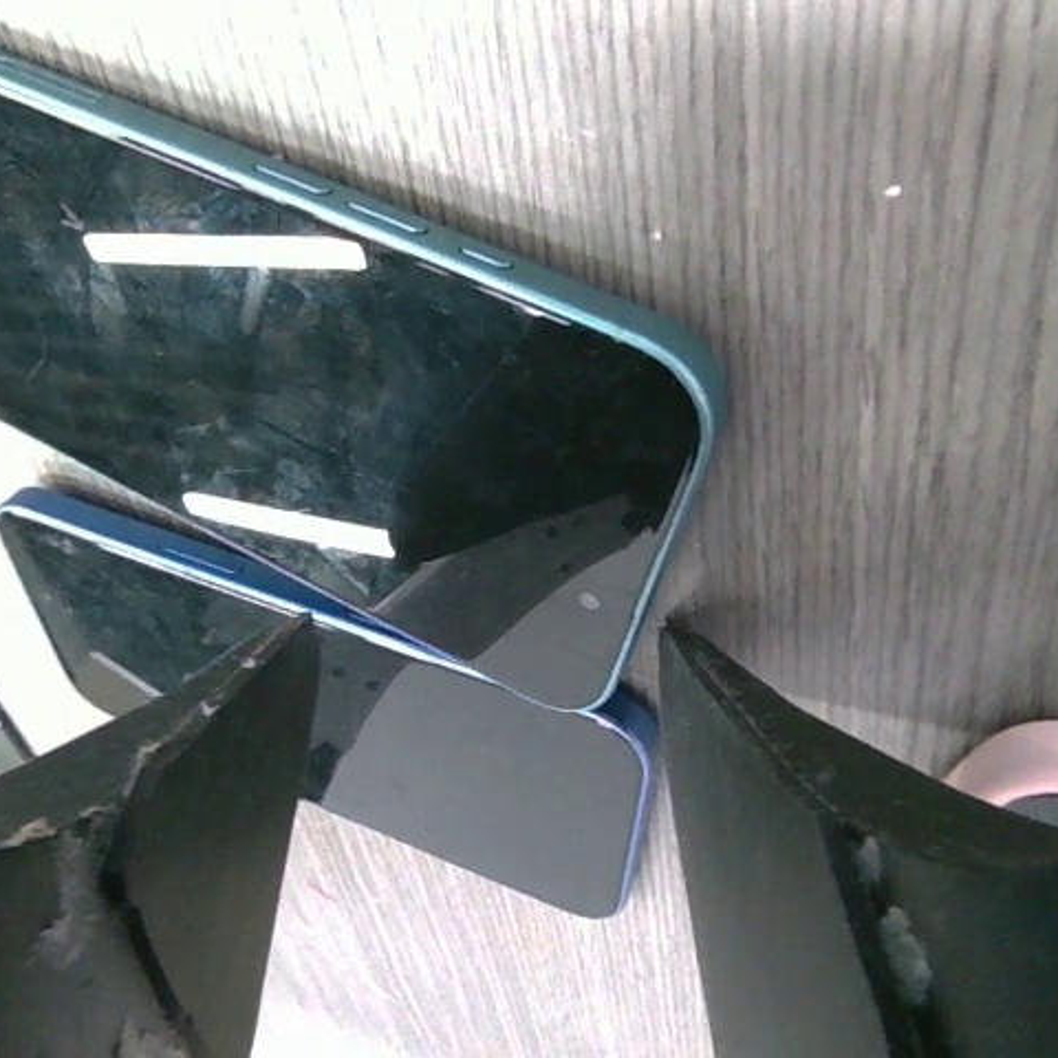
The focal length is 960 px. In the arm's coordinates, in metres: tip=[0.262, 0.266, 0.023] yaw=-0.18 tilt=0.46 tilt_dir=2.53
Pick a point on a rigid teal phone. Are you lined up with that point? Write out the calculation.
Rigid teal phone: at (424, 419)
Where the gripper would land: (492, 625)
Error right in the picture ~ -0.010 m
Error up in the picture ~ 0.037 m
Picture right, in the arm's axes = (cos(yaw), sin(yaw)) = (cos(-0.18), sin(-0.18)) = (0.984, -0.179)
Picture up, in the arm's axes = (-sin(yaw), cos(yaw)) = (0.179, 0.984)
Move = error right * picture right + error up * picture up = -0.010 * (0.984, -0.179) + 0.037 * (0.179, 0.984) = (-0.003, 0.038) m
Target = tip + move = (0.262, 0.266) + (-0.003, 0.038) = (0.259, 0.304) m
Distance to move = sqrt((-0.003)**2 + 0.038**2) = 0.038 m
Lined up (within 0.02 m)? 0.038 >= 0.02, so no
